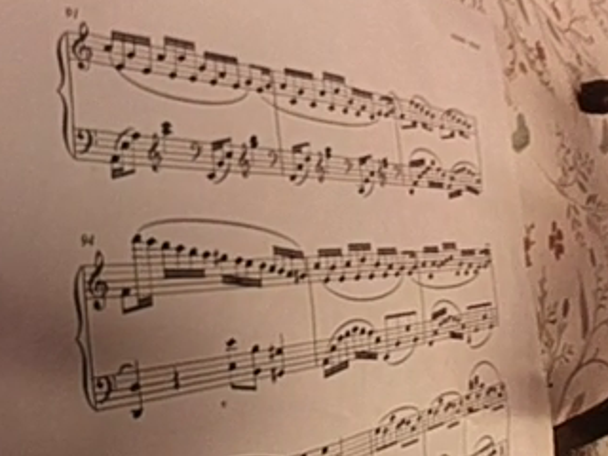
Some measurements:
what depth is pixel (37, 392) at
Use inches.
4.1

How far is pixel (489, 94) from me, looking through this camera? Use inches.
9.7

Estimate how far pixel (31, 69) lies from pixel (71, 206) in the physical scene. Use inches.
1.1

